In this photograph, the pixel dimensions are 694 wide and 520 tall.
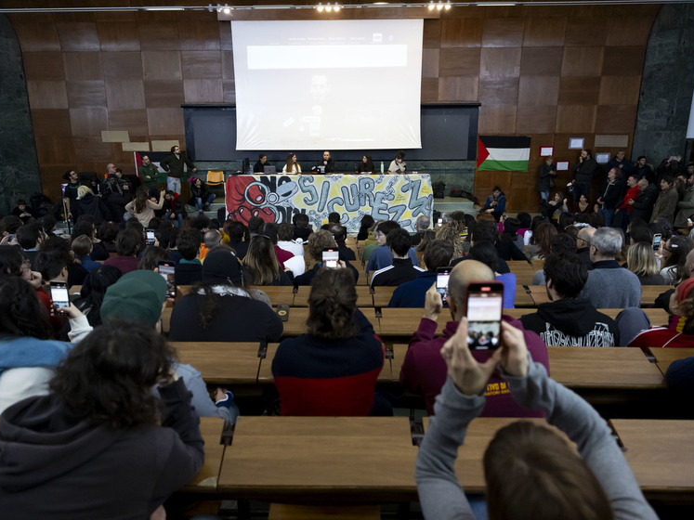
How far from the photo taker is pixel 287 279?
13.3ft

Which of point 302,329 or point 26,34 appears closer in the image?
point 302,329

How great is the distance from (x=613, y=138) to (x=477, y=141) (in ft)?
9.71

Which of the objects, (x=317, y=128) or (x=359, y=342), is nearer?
(x=359, y=342)

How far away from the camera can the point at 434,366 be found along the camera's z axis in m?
1.81

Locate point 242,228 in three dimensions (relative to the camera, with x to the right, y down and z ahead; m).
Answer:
(-1.04, -0.31, 4.89)

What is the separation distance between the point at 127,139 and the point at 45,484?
36.1 feet

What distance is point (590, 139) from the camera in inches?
439

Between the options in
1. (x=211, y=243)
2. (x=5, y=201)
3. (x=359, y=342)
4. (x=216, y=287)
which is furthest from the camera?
(x=5, y=201)

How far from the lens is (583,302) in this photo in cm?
256

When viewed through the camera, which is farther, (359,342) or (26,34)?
(26,34)

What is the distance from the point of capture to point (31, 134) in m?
10.6

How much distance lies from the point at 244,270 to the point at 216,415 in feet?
6.08

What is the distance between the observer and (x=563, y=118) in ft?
36.3

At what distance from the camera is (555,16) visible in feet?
34.4

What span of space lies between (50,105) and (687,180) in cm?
1250

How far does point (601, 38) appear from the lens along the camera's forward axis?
10.6 meters

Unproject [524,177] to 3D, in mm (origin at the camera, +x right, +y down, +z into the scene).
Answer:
(3985, -1850, 11318)

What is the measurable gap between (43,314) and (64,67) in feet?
35.2

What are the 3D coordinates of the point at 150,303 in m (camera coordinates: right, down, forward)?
(-0.89, 0.20, 2.23)

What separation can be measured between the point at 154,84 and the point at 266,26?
2727 mm

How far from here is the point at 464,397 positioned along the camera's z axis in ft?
3.21

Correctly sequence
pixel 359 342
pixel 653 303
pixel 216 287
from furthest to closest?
pixel 653 303 > pixel 216 287 > pixel 359 342
